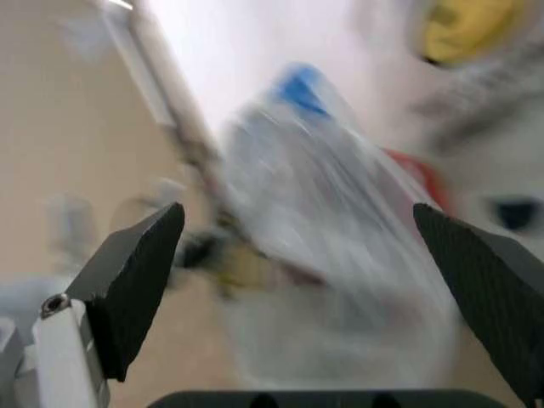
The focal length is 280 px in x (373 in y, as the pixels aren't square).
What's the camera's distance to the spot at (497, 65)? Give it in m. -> approx. 0.339 m
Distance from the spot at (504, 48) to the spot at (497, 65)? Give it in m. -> approx. 0.016 m
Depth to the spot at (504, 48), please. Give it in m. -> approx. 0.328 m
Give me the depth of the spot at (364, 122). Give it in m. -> approx. 0.518 m
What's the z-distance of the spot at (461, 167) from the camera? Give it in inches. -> approx. 16.6 in
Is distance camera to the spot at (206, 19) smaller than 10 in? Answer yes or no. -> no
